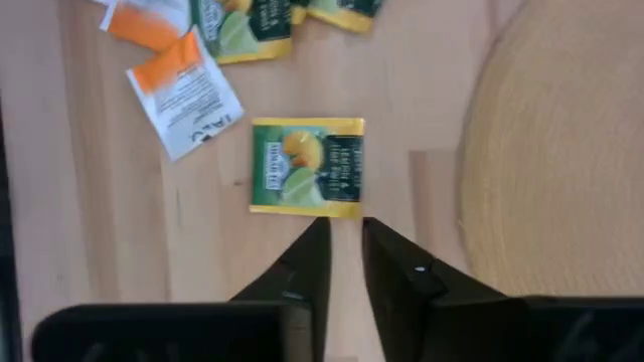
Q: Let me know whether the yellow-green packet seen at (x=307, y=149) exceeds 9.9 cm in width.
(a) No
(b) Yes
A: a
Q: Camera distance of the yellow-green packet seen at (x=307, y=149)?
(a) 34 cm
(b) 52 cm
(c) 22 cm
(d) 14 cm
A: c
